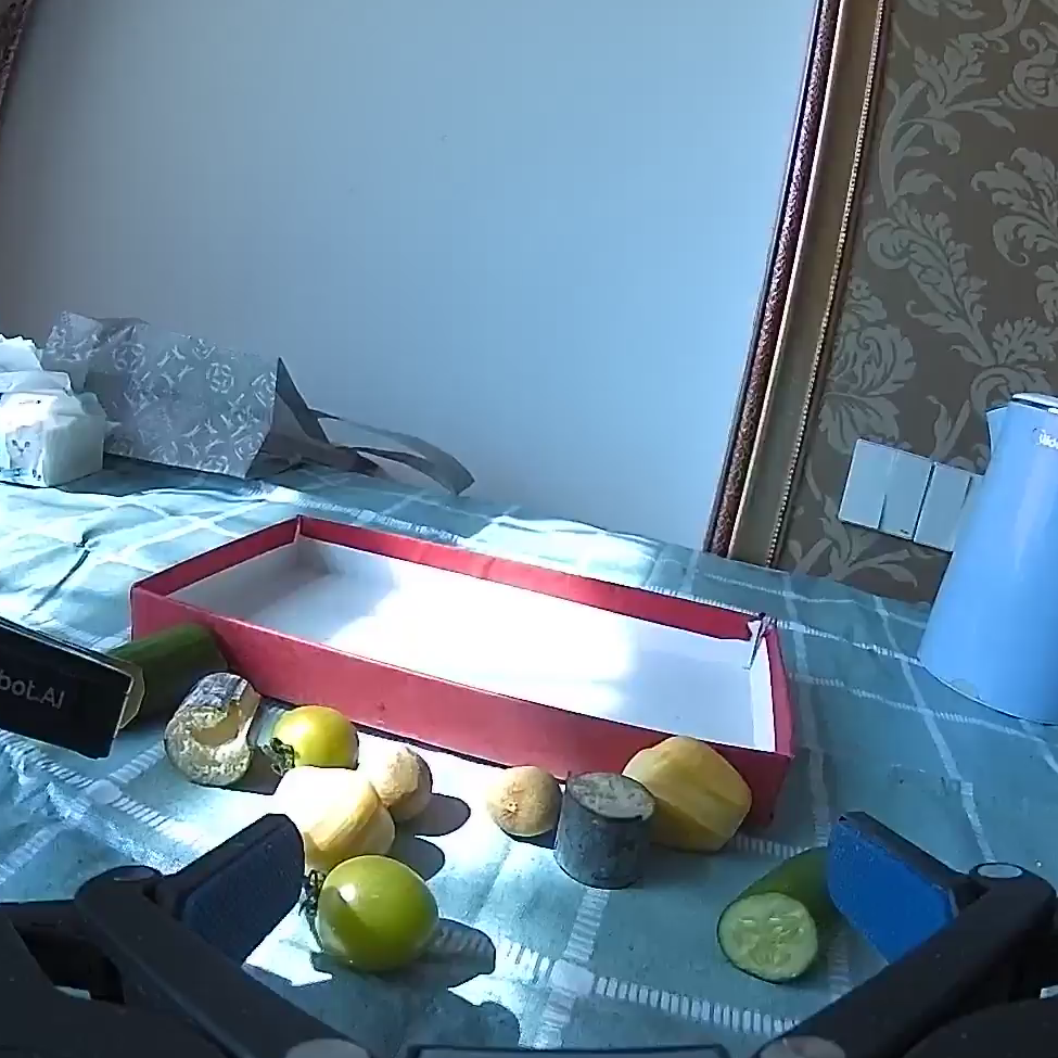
From where the picture was taken, the dark cylinder is about 277 mm away.
The tissue pack at 40,435 has a depth from the camera of 570 mm.
From the image, the width of the dark cylinder is estimated at 33 mm.
